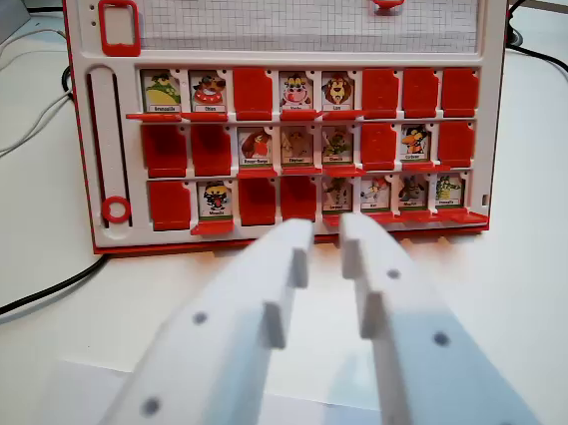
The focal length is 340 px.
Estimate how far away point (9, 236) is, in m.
0.261
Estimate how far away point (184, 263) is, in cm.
25.9
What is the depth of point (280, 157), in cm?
25.6
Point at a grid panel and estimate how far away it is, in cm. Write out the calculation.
Location: (298, 8)
Endpoints: (137, 4), (477, 9)
Size in the image = sqrt((477 - 137)^2 + (9 - 4)^2) = 340 px
Physical size: about 23.6 cm
Depth = focal length * physical size / size in the image = 340 * 23.6 / 340 = 23.6 cm
